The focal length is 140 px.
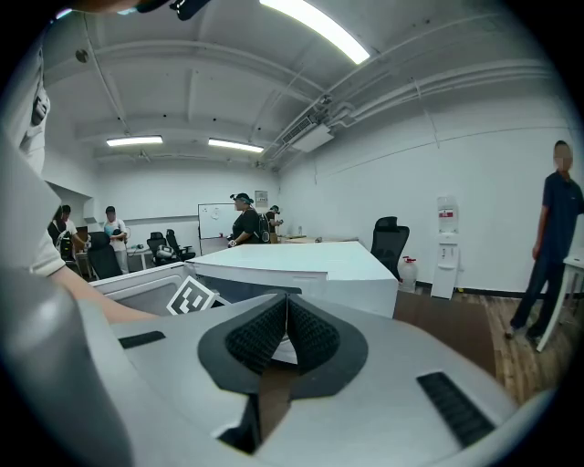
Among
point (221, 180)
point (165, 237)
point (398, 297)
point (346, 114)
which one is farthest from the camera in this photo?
point (221, 180)

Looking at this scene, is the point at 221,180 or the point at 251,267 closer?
the point at 251,267

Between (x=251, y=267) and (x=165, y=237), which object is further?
(x=165, y=237)

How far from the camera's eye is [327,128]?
7.104 ft

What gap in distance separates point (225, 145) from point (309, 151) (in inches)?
81.90

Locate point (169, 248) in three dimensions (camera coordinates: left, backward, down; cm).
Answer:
(256.4, -239.2, 41.5)

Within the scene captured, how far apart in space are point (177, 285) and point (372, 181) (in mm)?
2711

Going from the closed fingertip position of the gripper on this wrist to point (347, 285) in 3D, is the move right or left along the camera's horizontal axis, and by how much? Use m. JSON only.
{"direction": "right", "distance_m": 0.085}

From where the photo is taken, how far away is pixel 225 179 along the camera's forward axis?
377.8 centimetres

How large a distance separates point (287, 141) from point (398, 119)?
2141mm

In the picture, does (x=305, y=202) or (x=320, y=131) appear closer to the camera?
(x=320, y=131)

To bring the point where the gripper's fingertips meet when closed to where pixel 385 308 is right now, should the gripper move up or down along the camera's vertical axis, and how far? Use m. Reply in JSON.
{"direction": "down", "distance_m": 0.058}

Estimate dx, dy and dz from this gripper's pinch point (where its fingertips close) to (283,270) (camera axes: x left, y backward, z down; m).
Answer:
(0.004, -0.121, 0.017)

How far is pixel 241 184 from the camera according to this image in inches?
158.99

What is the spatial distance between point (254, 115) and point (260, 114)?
160 millimetres

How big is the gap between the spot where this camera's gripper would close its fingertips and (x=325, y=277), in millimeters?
119

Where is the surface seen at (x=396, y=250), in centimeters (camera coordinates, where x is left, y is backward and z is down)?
(-110.2, -121.5, 22.0)

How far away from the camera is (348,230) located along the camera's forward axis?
2.644 metres

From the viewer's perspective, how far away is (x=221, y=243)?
356.5 cm

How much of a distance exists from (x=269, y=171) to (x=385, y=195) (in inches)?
145.45

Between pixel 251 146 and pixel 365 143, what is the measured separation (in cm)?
229.5

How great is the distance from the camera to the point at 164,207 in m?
2.920

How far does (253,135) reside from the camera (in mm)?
2796

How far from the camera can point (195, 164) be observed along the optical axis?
10.746 feet

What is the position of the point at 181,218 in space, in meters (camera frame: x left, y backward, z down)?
(2.942, -3.193, -0.289)

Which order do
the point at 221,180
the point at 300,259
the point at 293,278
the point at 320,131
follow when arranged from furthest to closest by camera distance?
the point at 221,180 → the point at 320,131 → the point at 300,259 → the point at 293,278

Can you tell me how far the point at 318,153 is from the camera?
3138 mm
